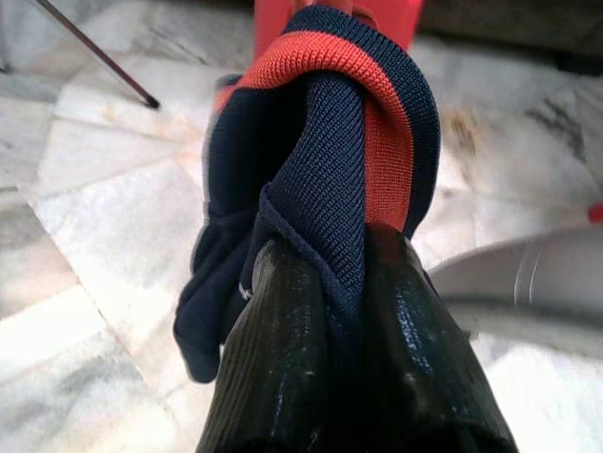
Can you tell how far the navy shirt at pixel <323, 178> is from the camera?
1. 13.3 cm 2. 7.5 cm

2

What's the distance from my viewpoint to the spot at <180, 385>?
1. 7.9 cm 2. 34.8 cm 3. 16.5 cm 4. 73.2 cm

4

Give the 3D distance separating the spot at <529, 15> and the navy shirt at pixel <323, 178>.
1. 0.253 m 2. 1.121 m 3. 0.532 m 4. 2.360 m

2

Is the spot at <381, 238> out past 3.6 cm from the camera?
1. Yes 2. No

1

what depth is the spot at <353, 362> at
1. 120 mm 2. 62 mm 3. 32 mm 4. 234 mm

2

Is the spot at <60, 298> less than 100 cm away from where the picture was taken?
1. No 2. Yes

2

